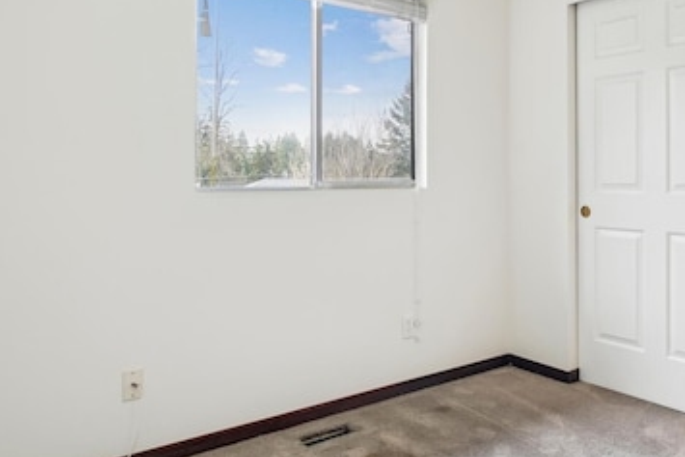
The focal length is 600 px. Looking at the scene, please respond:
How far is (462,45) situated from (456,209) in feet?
3.09

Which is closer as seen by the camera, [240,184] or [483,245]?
[240,184]

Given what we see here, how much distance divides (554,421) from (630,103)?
5.41 ft

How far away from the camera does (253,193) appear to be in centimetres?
274

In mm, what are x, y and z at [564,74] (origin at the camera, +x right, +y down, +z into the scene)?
(1242, -862, 3188)

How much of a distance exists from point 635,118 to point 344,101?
1.51 meters

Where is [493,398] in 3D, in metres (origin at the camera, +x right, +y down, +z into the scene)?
(0.80, 0.88, 3.11)

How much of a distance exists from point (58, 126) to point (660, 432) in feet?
9.18

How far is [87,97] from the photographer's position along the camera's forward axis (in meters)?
2.37

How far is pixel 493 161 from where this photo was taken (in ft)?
11.5

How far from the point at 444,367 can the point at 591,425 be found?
2.92ft

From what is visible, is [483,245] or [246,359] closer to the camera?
[246,359]

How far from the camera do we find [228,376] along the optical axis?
272cm

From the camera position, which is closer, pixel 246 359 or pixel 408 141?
pixel 246 359

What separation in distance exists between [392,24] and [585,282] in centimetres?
178

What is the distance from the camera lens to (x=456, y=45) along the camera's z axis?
3311 mm

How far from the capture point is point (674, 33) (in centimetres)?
273

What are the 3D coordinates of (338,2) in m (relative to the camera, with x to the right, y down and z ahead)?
(-0.01, -1.10, 2.90)

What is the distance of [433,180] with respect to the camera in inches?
129

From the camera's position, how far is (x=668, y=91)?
278cm

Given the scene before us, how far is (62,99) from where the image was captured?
2.33 meters
